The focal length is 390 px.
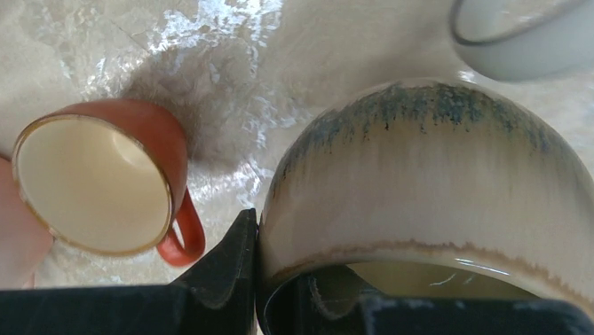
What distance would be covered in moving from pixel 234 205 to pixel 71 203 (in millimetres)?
80

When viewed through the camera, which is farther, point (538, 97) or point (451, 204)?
point (538, 97)

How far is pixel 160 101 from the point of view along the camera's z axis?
0.18 m

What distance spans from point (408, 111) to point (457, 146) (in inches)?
0.61

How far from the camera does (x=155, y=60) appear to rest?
0.572 ft

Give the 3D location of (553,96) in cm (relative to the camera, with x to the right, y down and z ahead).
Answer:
(11.1, -3.1, 17.2)

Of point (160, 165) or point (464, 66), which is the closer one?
point (160, 165)

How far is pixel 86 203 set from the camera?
16.2 centimetres

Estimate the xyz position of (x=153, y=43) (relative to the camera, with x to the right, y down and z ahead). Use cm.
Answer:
(-6.5, -5.6, 17.1)

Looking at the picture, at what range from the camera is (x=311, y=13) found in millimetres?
161

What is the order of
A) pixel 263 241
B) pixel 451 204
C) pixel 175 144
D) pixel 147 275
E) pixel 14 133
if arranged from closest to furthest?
pixel 451 204 → pixel 263 241 → pixel 175 144 → pixel 14 133 → pixel 147 275

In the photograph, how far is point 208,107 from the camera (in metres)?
0.18

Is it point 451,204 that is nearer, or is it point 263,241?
point 451,204

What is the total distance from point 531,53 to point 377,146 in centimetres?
3.9

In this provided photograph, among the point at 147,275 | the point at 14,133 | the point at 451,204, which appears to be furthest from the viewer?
the point at 147,275

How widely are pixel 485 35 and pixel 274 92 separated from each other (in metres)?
0.09

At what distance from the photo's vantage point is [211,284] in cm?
8.0

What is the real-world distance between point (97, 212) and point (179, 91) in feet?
0.22

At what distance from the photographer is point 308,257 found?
8.7 cm

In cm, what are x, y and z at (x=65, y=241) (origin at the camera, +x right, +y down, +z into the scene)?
(-9.8, 3.1, 15.6)

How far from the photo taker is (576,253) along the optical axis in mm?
81

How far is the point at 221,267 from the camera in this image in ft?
0.29

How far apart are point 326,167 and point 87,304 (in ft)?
0.23
